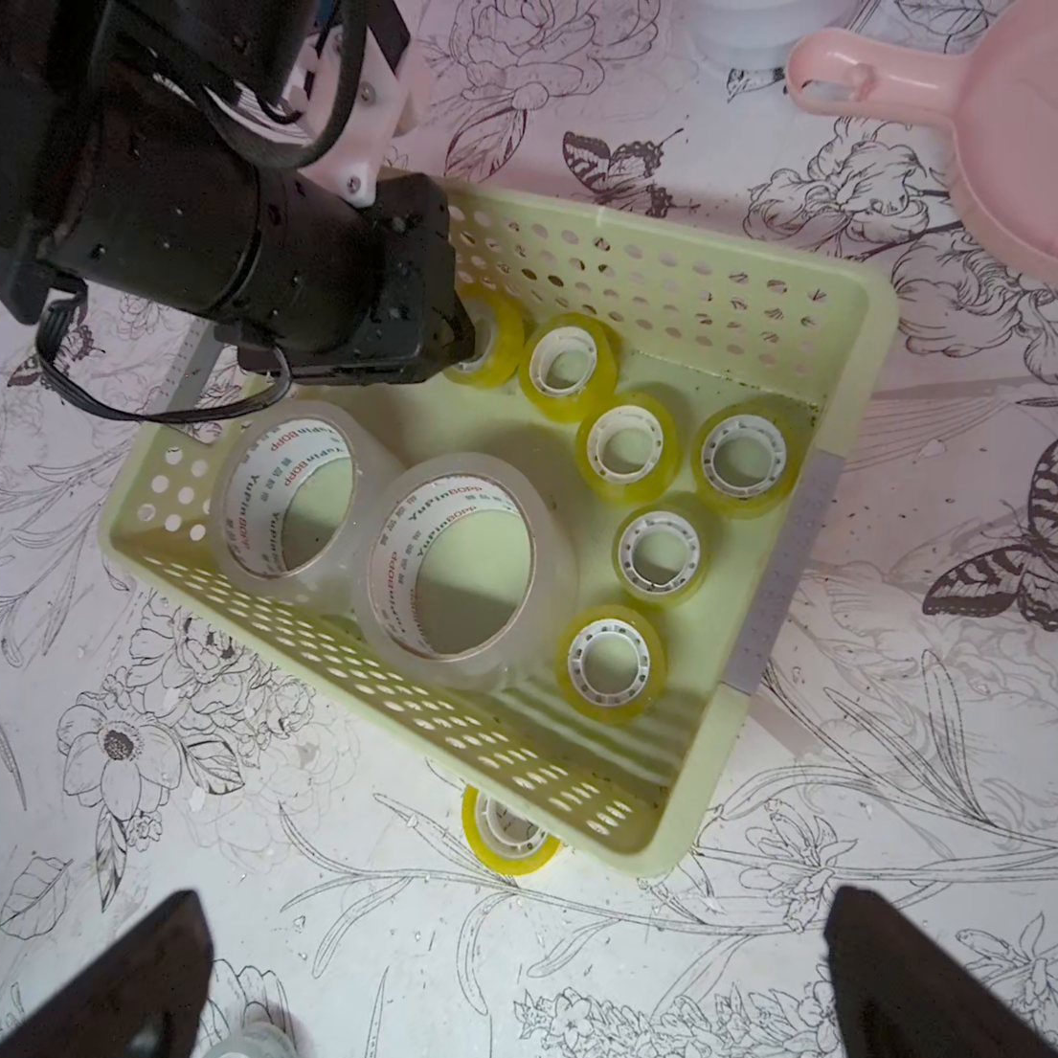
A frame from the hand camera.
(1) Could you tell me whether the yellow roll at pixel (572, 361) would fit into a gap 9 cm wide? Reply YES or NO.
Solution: YES.
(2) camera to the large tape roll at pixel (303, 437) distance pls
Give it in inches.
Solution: I'd estimate 13.8 in.
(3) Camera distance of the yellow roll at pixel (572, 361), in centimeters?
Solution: It's roughly 34.5 cm from the lens.
